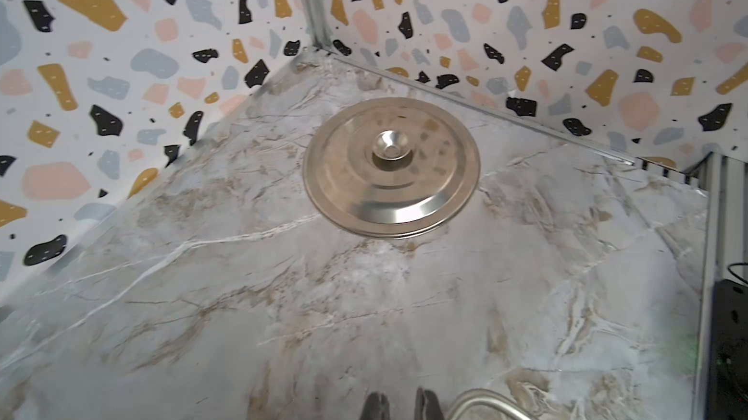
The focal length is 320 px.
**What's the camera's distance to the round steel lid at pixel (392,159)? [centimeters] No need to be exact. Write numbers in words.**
forty-five centimetres

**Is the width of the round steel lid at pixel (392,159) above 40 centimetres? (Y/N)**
N

